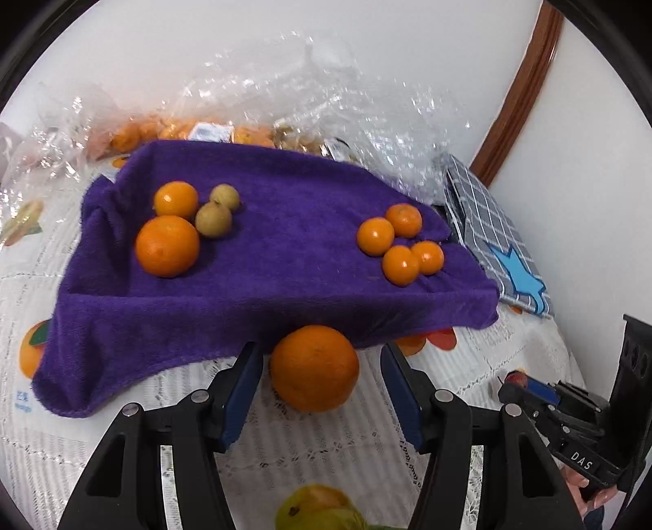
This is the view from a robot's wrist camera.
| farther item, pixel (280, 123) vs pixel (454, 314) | pixel (280, 123) |
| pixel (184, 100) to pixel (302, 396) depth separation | 140 mm |
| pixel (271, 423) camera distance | 109 mm |
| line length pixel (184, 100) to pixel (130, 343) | 337 mm |
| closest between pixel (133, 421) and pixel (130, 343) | pixel (133, 421) |
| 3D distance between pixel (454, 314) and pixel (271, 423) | 161 mm |
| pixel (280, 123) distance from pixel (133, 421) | 376 mm |
